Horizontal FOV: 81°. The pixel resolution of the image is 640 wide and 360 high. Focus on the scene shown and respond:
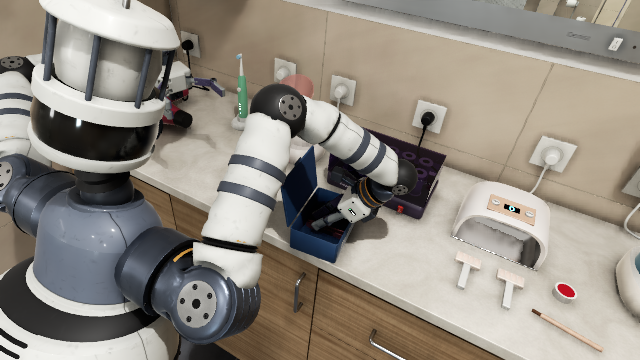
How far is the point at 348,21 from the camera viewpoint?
106.5cm

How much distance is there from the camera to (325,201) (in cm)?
93.3

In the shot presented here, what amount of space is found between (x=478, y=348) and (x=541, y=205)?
0.368 metres

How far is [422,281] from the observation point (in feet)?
2.594

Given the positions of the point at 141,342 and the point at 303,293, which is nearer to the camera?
the point at 141,342

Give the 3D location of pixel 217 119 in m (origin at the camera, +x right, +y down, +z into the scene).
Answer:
(-0.342, -0.202, 1.251)

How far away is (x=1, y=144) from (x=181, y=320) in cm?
48.3

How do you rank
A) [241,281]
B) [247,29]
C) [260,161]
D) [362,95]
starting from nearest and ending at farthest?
[241,281] → [260,161] → [362,95] → [247,29]

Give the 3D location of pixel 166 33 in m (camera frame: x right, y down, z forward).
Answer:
(-0.181, -0.172, 0.441)

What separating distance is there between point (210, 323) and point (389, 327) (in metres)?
0.495

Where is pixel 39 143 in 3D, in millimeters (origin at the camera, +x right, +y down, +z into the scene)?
(-333, -43, 446)

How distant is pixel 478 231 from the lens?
36.27 inches

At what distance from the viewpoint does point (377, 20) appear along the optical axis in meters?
1.025

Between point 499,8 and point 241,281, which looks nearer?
point 241,281

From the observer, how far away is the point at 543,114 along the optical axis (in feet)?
3.097

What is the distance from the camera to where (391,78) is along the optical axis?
3.573ft

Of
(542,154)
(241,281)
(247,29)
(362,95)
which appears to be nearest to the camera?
(241,281)

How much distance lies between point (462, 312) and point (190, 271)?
1.744ft

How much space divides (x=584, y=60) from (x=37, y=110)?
1.031m

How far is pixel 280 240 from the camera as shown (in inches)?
33.48

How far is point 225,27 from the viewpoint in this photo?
1283 mm

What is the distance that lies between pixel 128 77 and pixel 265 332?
926mm

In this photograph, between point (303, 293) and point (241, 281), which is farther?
point (303, 293)
